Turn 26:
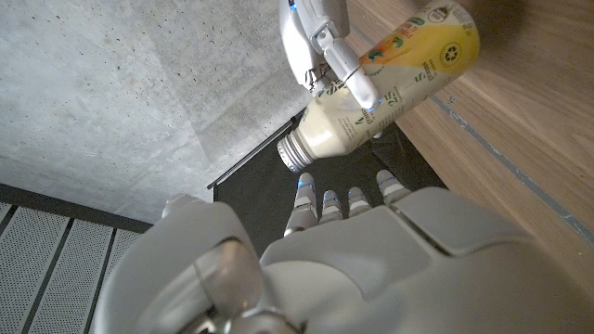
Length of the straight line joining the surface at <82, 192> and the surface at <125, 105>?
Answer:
Approx. 0.608m
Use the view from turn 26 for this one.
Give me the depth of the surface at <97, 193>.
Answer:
Approx. 1.112m
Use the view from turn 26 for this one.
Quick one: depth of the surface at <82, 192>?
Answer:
Approx. 1.082m
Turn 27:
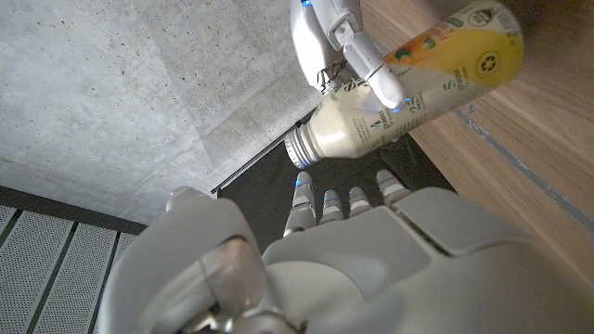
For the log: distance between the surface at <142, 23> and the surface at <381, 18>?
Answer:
Approx. 0.701m
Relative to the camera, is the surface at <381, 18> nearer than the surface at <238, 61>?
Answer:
Yes
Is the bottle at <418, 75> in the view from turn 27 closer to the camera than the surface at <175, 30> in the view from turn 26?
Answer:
Yes
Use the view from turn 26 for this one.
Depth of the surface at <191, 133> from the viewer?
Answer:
Approx. 0.989m
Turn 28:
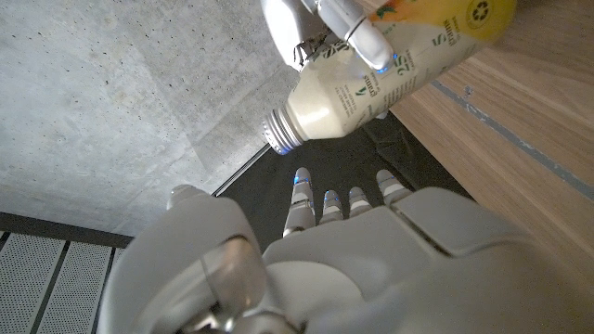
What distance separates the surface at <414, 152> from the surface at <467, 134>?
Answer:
Approx. 0.247m
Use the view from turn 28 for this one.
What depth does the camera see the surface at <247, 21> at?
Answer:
Approx. 0.699m
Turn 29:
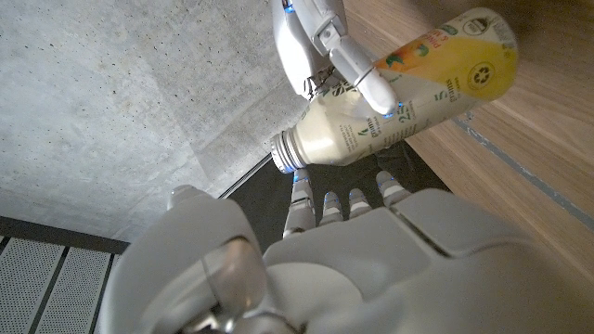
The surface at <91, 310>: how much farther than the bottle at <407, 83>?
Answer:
Approx. 0.806m
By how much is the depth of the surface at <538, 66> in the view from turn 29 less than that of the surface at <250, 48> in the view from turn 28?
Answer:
0.582m
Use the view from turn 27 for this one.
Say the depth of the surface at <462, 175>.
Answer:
Approx. 0.438m
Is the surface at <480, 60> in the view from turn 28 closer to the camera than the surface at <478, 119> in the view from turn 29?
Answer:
Yes
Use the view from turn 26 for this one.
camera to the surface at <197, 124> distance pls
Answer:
Approx. 0.965m
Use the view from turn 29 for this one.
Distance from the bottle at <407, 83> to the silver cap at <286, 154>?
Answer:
Approx. 0.113m
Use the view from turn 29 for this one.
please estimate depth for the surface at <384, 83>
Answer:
Approx. 0.159m
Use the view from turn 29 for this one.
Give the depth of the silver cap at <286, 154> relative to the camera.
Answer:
Approx. 0.196m
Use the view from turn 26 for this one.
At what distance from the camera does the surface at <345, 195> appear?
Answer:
Approx. 0.675m
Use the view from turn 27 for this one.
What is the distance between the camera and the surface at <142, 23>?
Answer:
Approx. 0.644m
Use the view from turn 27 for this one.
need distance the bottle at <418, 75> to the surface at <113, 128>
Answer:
Approx. 1.093m
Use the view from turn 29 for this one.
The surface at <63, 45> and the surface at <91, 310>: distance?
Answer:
Approx. 1.046m
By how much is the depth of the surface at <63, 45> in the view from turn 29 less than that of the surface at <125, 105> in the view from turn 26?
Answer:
0.225m
